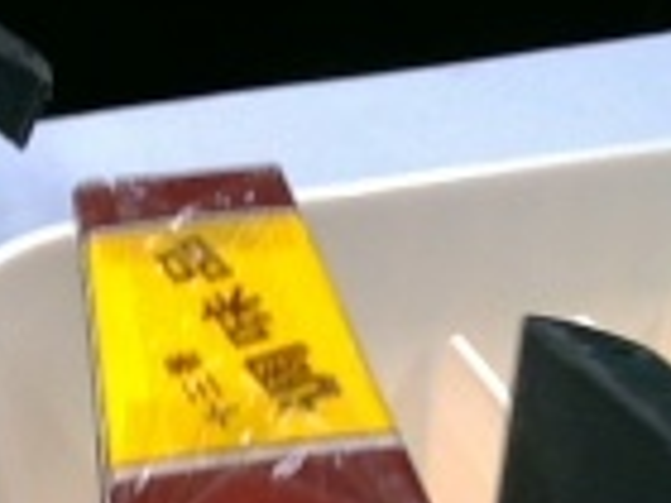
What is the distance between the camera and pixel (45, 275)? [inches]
6.6 in
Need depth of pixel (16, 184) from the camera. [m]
0.373 m
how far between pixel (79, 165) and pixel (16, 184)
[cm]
2.6 cm
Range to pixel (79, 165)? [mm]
387 mm
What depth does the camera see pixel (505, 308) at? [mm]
200 mm
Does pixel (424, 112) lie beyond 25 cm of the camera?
yes
